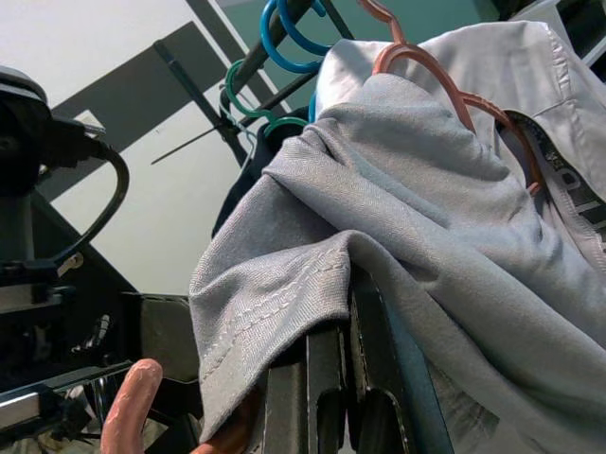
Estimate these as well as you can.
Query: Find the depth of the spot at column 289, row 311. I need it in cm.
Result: 7.8 cm
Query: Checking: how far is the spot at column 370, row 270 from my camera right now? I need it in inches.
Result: 3.7 in
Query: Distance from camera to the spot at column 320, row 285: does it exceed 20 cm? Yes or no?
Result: no
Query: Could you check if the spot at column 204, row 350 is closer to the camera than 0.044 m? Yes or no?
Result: no
